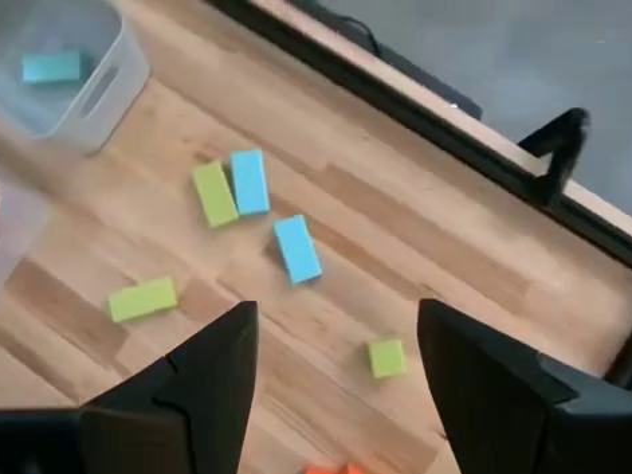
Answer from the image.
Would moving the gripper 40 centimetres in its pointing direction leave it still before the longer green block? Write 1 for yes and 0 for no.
0
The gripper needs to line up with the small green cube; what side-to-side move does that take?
For the small green cube: 6.4 centimetres to the right.
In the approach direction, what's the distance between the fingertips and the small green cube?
23.2 centimetres from the fingertips.
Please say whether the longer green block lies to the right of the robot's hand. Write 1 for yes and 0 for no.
0
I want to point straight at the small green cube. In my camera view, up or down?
That's a move down.
